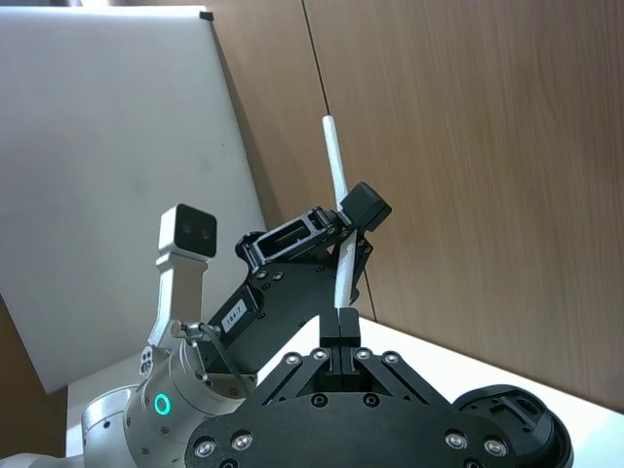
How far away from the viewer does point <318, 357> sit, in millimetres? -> 146
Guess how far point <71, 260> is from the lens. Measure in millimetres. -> 755
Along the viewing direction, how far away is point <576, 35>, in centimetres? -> 31.8
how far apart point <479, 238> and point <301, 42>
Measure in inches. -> 16.5
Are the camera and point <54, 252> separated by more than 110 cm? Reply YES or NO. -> NO
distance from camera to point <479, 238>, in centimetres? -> 46.0
